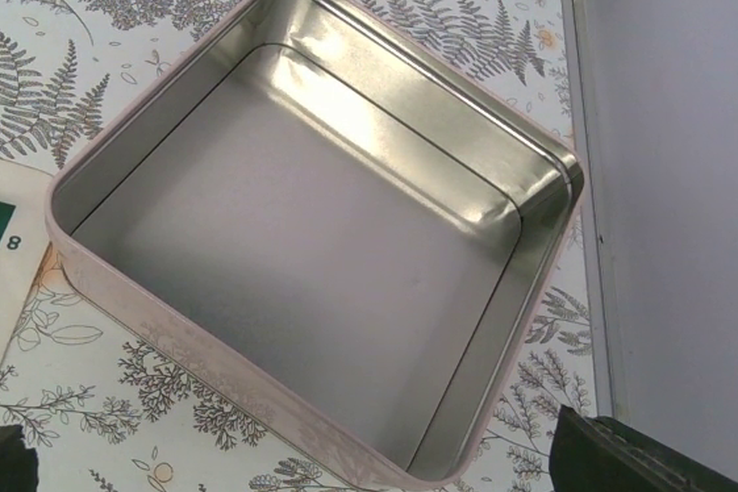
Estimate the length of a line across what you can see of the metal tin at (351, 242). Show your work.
Real span: about 18.8 cm
Edge pixels: (140, 98), (513, 352)
Span in pixels = sqrt((513 - 140)^2 + (352 - 98)^2) = 451 px
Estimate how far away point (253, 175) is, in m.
0.290
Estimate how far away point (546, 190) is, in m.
0.293
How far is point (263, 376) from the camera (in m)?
0.199
